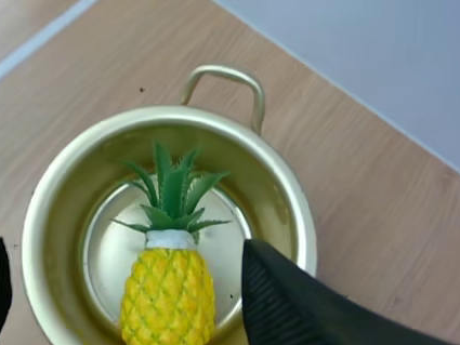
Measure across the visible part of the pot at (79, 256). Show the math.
Physical size ≈ 16.4 cm
Edges: (24, 276), (307, 206)
Size in the image = √((307 − 24)² + (276 − 206)²) = 292 px
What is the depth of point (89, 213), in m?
0.29
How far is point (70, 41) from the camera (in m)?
0.38
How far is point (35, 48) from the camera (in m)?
0.38
